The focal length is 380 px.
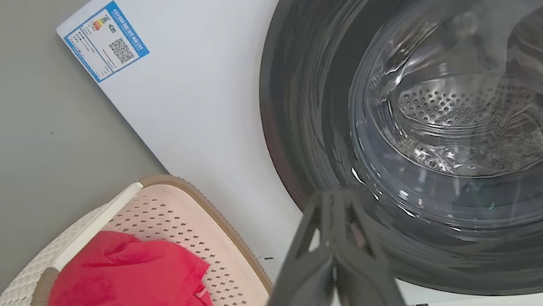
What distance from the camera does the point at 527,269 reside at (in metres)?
0.456

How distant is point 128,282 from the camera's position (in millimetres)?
485

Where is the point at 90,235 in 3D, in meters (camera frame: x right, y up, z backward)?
(-0.170, -0.079, -0.388)

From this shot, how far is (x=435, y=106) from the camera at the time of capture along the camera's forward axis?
469 millimetres

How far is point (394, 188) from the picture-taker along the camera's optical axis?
0.523 metres

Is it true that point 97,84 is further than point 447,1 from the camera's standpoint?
Yes

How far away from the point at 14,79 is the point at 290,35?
38.6 centimetres

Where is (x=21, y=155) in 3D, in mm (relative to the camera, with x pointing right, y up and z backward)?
(-318, -4, -541)

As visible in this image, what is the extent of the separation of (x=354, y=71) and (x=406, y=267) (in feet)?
0.985

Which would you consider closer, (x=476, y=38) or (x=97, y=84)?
(x=476, y=38)

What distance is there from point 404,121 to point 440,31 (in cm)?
12.3

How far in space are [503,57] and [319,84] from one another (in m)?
0.219

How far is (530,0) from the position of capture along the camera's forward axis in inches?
13.73

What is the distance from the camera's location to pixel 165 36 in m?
0.545

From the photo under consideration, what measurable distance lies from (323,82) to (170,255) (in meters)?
0.321

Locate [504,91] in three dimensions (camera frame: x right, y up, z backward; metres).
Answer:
(0.284, 0.078, -0.425)

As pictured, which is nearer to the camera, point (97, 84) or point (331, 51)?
point (331, 51)

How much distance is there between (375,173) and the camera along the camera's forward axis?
0.514 metres

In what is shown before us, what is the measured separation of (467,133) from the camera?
1.540 ft

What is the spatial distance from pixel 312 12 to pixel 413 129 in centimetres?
20.3

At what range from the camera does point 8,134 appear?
1.765 feet
